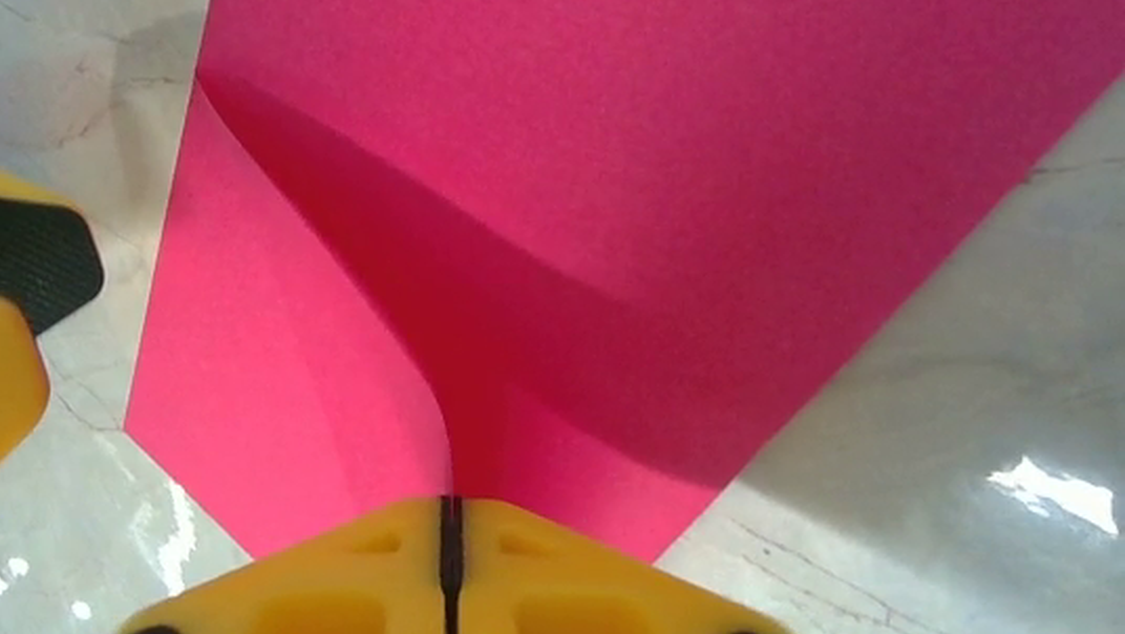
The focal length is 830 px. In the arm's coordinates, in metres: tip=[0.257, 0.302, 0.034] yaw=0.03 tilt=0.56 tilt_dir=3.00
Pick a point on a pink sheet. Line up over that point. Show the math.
Pink sheet: at (628, 53)
Spot straight below the gripper: (547, 440)
Offset right in the image ~ 0.009 m
Offset up in the image ~ 0.052 m
Image right, in the arm's axes = (cos(yaw), sin(yaw)) = (cos(0.03), sin(0.03)) = (1.000, 0.030)
Image up, in the arm's axes = (-sin(yaw), cos(yaw)) = (-0.030, 1.000)
Move = offset right * image right + offset up * image up = 0.009 * (1.000, 0.030) + 0.052 * (-0.030, 1.000) = (0.007, 0.052) m
Goal = tip + move = (0.257, 0.302) + (0.007, 0.052) = (0.264, 0.354) m
Distance to move = sqrt(0.007**2 + 0.052**2) = 0.052 m
Lined up to begin with (within 0.02 m)? 0.052 >= 0.02, so no
